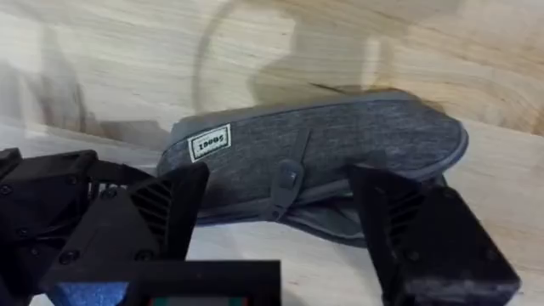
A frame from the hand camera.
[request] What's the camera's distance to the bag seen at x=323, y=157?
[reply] It's about 8.2 in away.
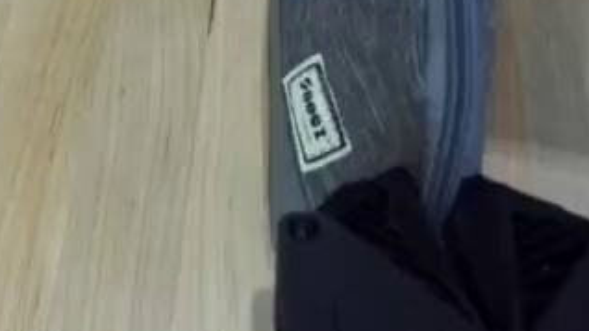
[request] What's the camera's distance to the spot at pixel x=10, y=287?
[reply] It's about 9.8 in away.
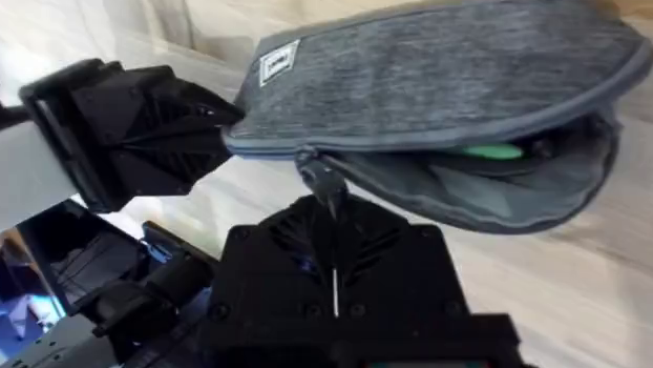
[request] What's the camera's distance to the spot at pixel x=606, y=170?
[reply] It's about 6.7 in away.
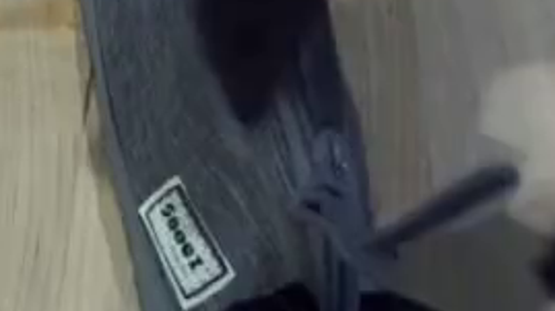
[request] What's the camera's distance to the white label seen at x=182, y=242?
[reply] It's about 8.0 in away.
